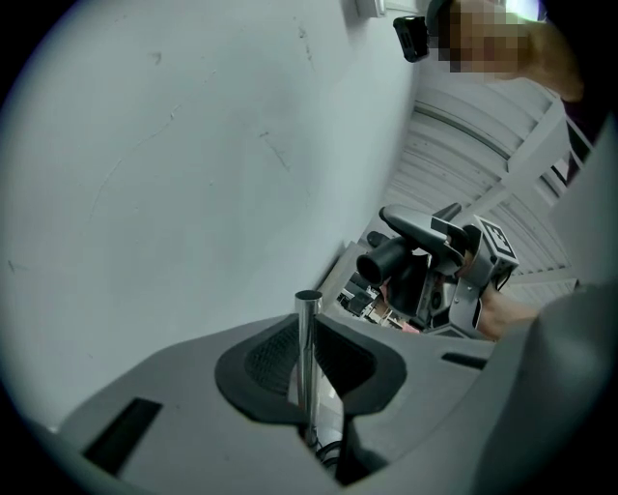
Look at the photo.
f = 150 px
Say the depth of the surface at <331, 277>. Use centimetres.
95.3

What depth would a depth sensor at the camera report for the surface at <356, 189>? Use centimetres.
64.2

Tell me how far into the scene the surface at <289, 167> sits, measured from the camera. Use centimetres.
24.8

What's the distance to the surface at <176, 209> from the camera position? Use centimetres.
13.4

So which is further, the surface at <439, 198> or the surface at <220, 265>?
surface at <439, 198>

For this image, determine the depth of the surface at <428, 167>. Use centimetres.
141.9

